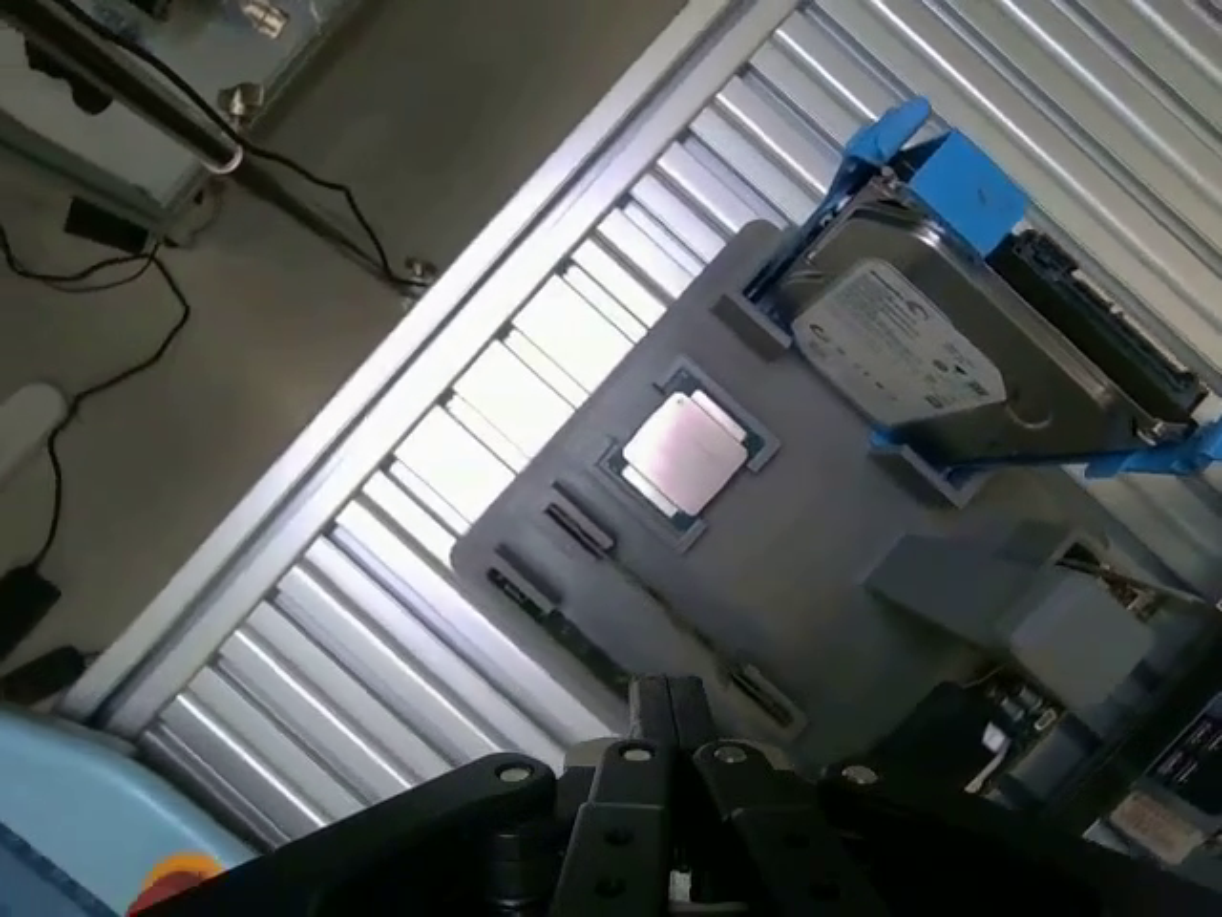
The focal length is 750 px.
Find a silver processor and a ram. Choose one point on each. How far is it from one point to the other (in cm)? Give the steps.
Silver processor: at (678, 455), depth ~ 31.7 cm
Ram: at (592, 640), depth ~ 33.2 cm
Offset across the image ~ 8.9 cm
Depth offset = 33.2 - 31.7 = 1.5 cm
Distance = sqrt(offset across the image**2 + depth offset**2) = sqrt(8.9**2 + 1.5**2) = 9.0 cm
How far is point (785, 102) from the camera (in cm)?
34.2
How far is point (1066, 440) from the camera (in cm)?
21.5
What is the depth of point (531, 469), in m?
0.332
